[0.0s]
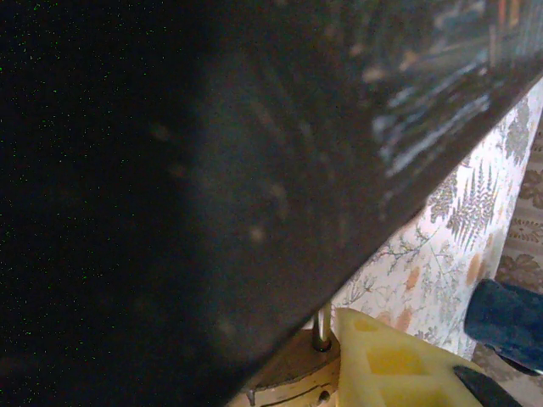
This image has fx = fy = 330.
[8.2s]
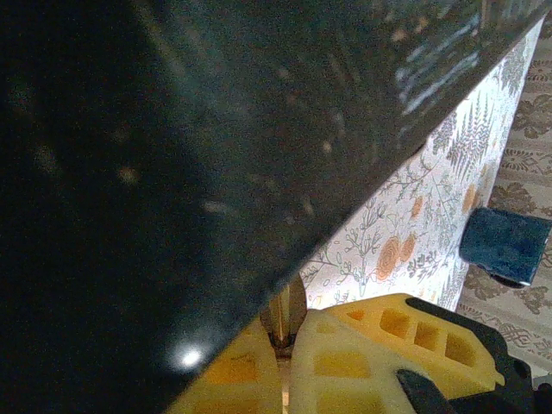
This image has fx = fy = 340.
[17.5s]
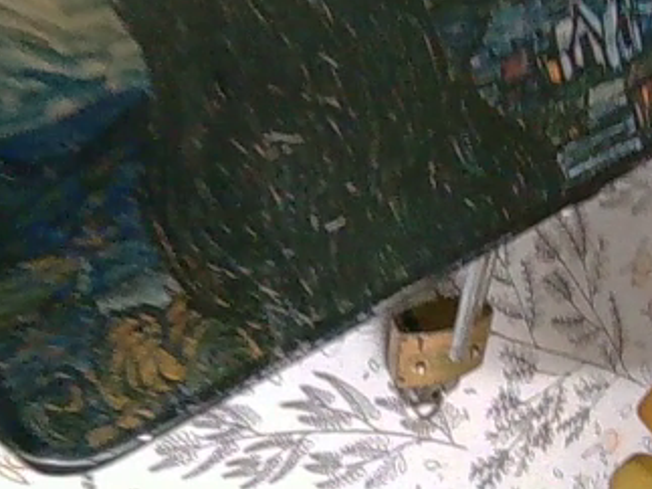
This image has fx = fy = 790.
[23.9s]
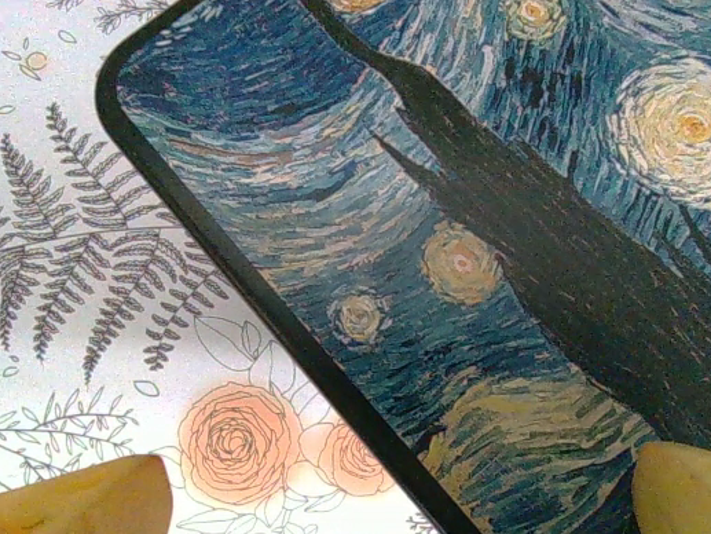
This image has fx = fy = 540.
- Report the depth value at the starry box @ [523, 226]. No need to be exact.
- 0.10m.
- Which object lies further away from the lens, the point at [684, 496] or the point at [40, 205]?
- The point at [40, 205].
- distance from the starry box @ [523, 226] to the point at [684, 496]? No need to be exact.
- 0.05m.
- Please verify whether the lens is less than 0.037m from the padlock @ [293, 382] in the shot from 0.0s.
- No.
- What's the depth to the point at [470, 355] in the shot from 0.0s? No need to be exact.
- 0.49m.
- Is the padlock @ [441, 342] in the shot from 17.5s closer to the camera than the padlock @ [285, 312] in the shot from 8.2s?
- No.
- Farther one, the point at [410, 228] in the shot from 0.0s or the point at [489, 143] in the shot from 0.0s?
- The point at [489, 143] in the shot from 0.0s.
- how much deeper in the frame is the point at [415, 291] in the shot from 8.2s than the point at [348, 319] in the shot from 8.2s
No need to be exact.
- 0.24m.
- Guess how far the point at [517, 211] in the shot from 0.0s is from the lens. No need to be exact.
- 0.52m.
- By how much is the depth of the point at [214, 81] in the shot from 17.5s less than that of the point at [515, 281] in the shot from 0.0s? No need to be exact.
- 0.39m.
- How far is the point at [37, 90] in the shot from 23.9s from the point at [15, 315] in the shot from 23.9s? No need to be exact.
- 0.08m.
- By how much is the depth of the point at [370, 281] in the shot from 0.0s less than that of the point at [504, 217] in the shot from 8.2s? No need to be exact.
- 0.22m.
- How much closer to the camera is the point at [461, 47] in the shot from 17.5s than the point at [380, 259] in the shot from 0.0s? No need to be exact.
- 0.07m.
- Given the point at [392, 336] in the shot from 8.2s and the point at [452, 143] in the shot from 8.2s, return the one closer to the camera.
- The point at [392, 336] in the shot from 8.2s.
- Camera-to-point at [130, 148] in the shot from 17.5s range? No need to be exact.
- 0.11m.
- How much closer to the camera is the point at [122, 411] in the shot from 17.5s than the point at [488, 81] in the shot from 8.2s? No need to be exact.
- 0.24m.
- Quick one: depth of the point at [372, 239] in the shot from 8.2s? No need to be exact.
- 0.24m.
